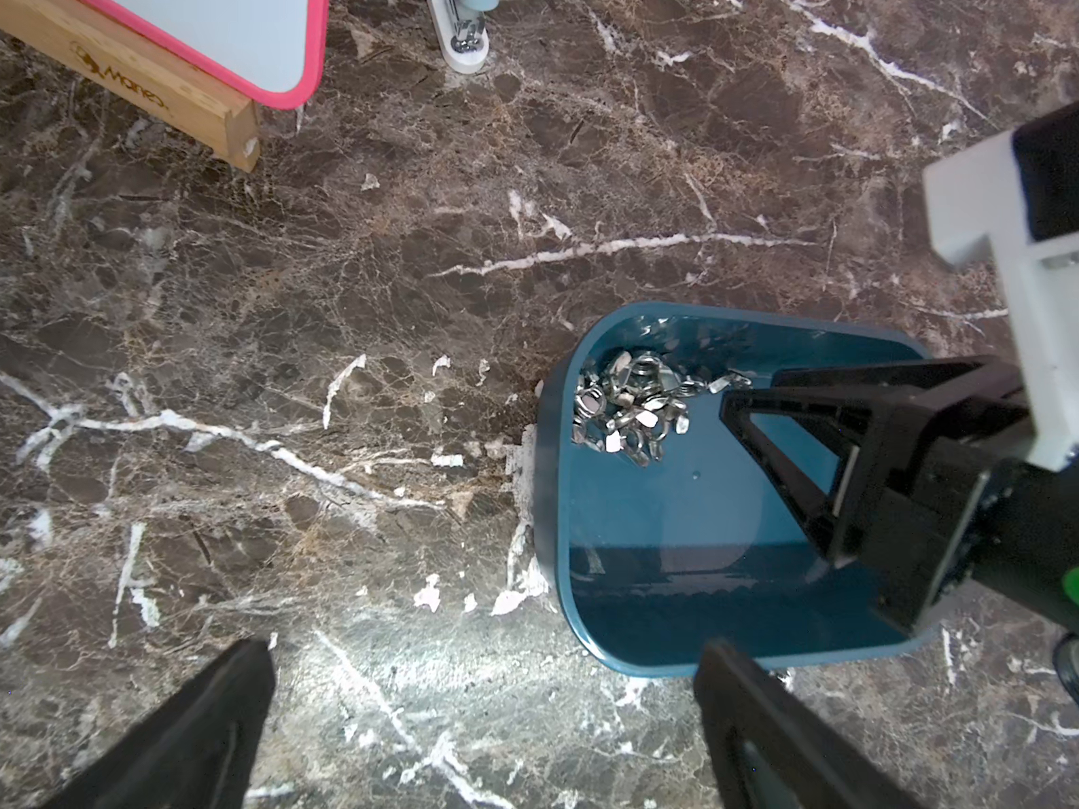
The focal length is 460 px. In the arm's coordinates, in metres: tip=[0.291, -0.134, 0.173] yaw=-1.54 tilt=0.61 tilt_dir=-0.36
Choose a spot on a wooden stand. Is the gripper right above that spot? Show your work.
Wooden stand: pixel (92, 43)
Where the gripper would land: (406, 533)
Offset right in the picture ≈ -0.126 m
Offset up in the picture ≈ 0.186 m
Picture right, in the arm's axes = (cos(yaw), sin(yaw)) = (cos(-1.54), sin(-1.54)) = (0.031, -1.000)
Picture up, in the arm's axes = (-sin(yaw), cos(yaw)) = (1.000, 0.031)
Move = offset right · picture right + offset up · picture up = -0.126 · (0.031, -1.000) + 0.186 · (1.000, 0.031) = (0.182, 0.132) m
New position = tip + move = (0.291, -0.134) + (0.182, 0.132) = (0.473, -0.002) m
Distance to move = √(0.182² + 0.132²) = 0.225 m
Lined up (within 0.02 m)? 0.225 ≥ 0.02, so no
